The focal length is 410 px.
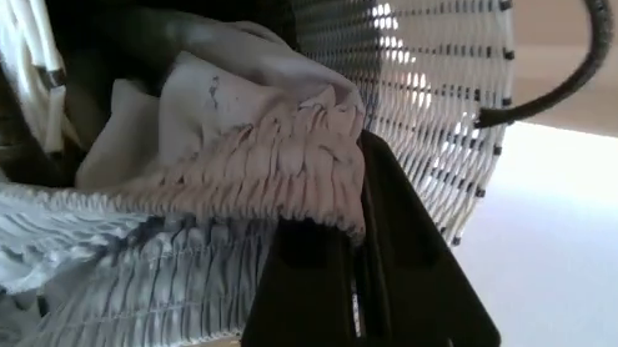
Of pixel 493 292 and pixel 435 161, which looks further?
pixel 493 292

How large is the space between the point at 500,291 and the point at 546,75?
0.40 meters

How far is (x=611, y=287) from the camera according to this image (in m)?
0.65

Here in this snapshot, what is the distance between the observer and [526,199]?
79.3 centimetres

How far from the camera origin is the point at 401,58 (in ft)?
1.39

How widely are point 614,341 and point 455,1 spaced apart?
1.902ft

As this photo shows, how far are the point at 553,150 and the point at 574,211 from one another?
0.13 metres

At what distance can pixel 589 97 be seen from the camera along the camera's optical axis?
2.307 feet

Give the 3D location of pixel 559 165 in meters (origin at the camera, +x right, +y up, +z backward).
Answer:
(0.485, 0.016, -0.776)

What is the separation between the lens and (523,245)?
0.76 meters

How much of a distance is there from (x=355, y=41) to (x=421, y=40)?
0.268 ft

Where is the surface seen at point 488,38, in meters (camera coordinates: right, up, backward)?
(0.157, 0.118, -0.348)

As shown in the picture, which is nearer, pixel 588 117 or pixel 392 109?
pixel 392 109

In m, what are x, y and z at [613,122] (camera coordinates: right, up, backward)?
(0.537, 0.089, -0.701)

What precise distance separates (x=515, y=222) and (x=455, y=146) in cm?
48.9

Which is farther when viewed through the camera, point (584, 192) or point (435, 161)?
point (584, 192)

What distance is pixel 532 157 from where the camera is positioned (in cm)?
81.8

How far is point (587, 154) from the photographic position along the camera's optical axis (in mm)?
749

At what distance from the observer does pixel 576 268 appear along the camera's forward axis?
0.69 metres

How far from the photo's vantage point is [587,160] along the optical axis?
74.7 centimetres

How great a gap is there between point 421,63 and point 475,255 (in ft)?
1.74
